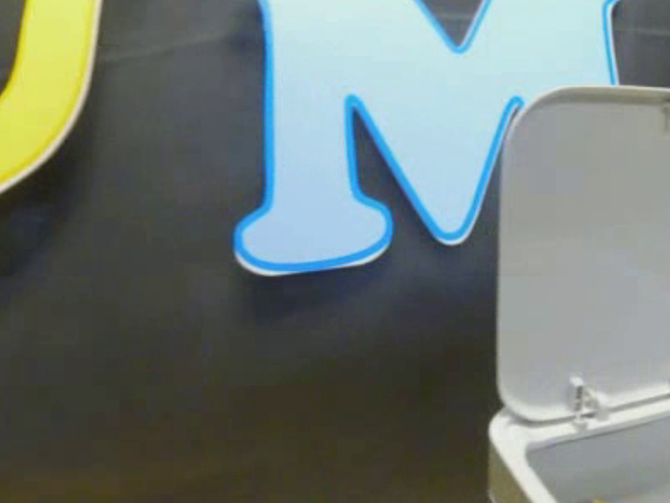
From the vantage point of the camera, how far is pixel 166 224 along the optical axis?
42.2 centimetres

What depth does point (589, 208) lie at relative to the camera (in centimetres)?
26.8

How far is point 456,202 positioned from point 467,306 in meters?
0.11

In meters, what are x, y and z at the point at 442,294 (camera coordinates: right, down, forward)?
(0.096, 0.044, 0.482)

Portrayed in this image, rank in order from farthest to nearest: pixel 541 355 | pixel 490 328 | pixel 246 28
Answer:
pixel 490 328
pixel 246 28
pixel 541 355

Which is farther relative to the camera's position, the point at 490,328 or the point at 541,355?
the point at 490,328

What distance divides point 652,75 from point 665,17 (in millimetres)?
99

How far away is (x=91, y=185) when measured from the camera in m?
0.41

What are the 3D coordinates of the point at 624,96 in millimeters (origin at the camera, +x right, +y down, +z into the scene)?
(151, -98, 252)

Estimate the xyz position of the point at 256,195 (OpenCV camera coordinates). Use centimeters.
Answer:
(-6.4, -5.1, 43.6)

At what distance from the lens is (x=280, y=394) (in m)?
0.46

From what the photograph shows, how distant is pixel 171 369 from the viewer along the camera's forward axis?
43.9cm

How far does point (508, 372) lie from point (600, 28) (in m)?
0.44

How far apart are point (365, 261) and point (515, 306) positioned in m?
0.20

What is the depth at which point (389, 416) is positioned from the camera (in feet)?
1.59

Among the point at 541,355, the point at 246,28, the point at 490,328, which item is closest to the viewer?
the point at 541,355

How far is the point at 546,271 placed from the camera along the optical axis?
0.27 m

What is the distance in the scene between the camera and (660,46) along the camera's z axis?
0.51 meters

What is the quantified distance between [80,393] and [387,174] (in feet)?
1.13

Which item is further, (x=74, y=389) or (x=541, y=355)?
(x=74, y=389)

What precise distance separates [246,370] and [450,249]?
0.708 ft

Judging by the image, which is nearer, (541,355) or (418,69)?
(541,355)

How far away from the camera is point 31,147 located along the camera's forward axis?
1.286 feet
